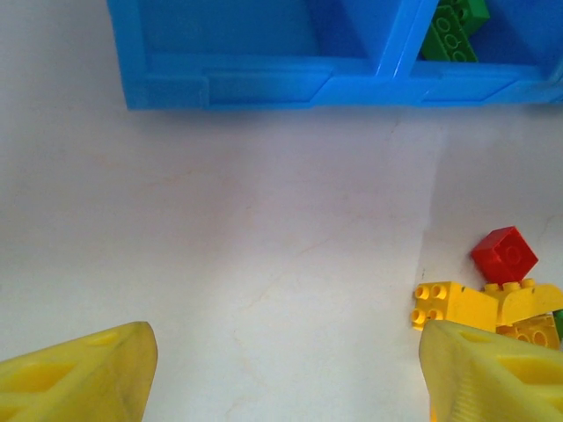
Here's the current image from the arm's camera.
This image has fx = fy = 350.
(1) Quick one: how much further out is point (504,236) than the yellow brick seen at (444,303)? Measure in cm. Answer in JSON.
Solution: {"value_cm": 3.5}
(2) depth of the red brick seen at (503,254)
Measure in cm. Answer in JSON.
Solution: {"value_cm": 24.8}
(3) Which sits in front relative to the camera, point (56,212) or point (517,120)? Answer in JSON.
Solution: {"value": "point (56,212)"}
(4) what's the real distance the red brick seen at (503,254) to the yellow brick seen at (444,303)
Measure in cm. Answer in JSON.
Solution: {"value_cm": 7.2}
